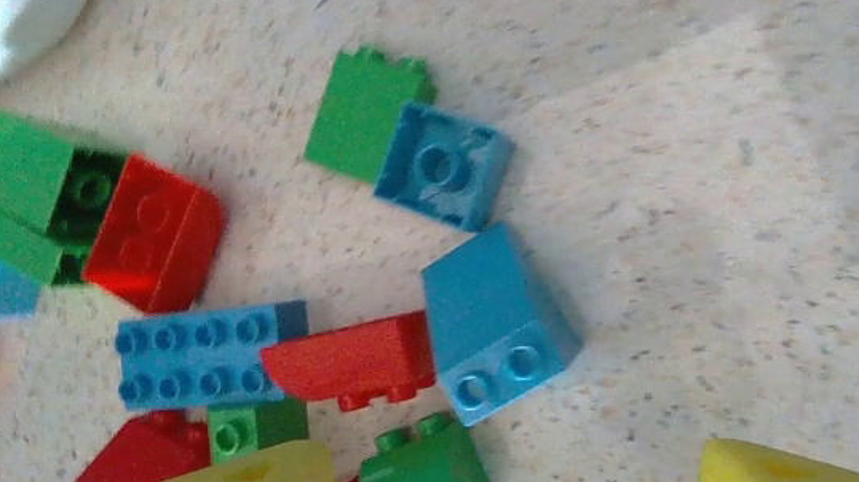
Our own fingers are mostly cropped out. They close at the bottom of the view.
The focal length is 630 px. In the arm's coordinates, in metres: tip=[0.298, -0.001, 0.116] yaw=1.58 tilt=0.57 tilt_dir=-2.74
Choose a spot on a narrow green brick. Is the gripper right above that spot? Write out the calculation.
Narrow green brick: at (240, 431)
Going straight down, the gripper lands at: (592, 369)
Error right in the picture ≈ -0.107 m
Error up in the picture ≈ -0.018 m
Picture right, in the arm's axes = (cos(yaw), sin(yaw)) = (cos(1.58), sin(1.58)) = (-0.009, 1.000)
Picture up, in the arm's axes = (-sin(yaw), cos(yaw)) = (-1.000, -0.009)
Move = error right · picture right + error up · picture up = -0.107 · (-0.009, 1.000) + (-0.018) · (-1.000, -0.009) = (0.019, -0.107) m
Target = tip + move = (0.298, -0.001) + (0.019, -0.107) = (0.317, -0.108) m
Distance to move = √(0.019² + (-0.107)²) = 0.109 m
Lined up (within 0.02 m)? 0.109 ≥ 0.02, so no
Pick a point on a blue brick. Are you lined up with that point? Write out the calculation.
Blue brick: at (503, 337)
Going straight down, the gripper lands at: (592, 369)
Error right in the picture ≈ -0.019 m
Error up in the picture ≈ 0.013 m
Picture right, in the arm's axes = (cos(yaw), sin(yaw)) = (cos(1.58), sin(1.58)) = (-0.009, 1.000)
Picture up, in the arm's axes = (-sin(yaw), cos(yaw)) = (-1.000, -0.009)
Move = error right · picture right + error up · picture up = -0.019 · (-0.009, 1.000) + 0.013 · (-1.000, -0.009) = (-0.013, -0.019) m
Target = tip + move = (0.298, -0.001) + (-0.013, -0.019) = (0.285, -0.020) m
Distance to move = √((-0.013)² + (-0.019)²) = 0.023 m
Lined up (within 0.02 m)? 0.023 ≥ 0.02, so no
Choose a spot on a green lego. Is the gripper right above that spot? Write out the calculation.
Green lego: at (368, 90)
Going straight down, the gripper lands at: (592, 369)
Error right in the picture ≈ -0.068 m
Error up in the picture ≈ 0.090 m
Picture right, in the arm's axes = (cos(yaw), sin(yaw)) = (cos(1.58), sin(1.58)) = (-0.009, 1.000)
Picture up, in the arm's axes = (-sin(yaw), cos(yaw)) = (-1.000, -0.009)
Move = error right · picture right + error up · picture up = -0.068 · (-0.009, 1.000) + 0.090 · (-1.000, -0.009) = (-0.089, -0.069) m
Target = tip + move = (0.298, -0.001) + (-0.089, -0.069) = (0.209, -0.070) m
Distance to move = √((-0.089)² + (-0.069)²) = 0.113 m
Lined up (within 0.02 m)? 0.113 ≥ 0.02, so no
